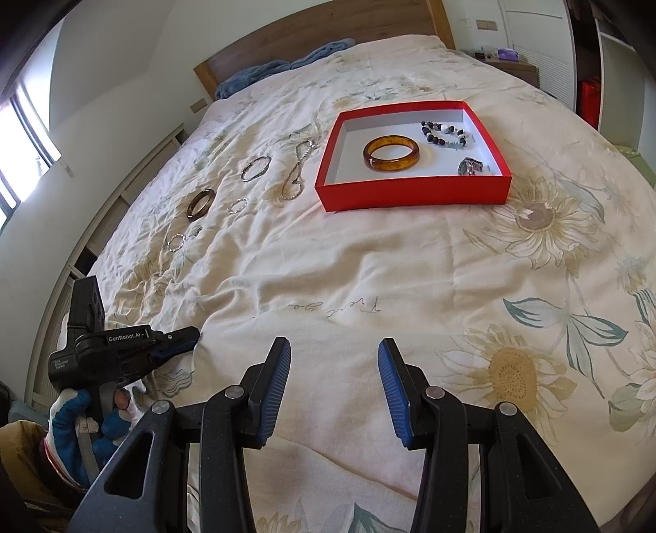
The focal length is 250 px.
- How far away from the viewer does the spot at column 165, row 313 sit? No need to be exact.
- approx. 292 mm
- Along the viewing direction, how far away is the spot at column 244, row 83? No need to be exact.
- approx. 1111 mm
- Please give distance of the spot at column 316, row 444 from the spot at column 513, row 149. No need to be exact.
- approx. 377 mm
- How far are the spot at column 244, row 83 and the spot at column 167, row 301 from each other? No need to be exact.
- approx. 1486 mm
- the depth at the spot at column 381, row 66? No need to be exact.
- approx. 725 mm
